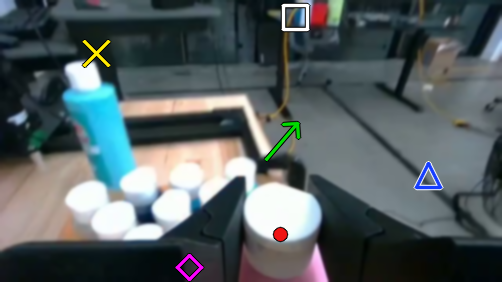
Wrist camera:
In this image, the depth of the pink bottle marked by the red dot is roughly 7.7 cm.
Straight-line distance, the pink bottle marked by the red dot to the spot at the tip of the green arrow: 221.6 cm.
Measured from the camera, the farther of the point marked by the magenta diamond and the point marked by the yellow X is the point marked by the yellow X.
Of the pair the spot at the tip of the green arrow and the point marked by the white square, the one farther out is the spot at the tip of the green arrow.
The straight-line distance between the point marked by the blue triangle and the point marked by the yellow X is 194.3 cm.
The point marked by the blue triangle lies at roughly 169.0 cm from the camera.
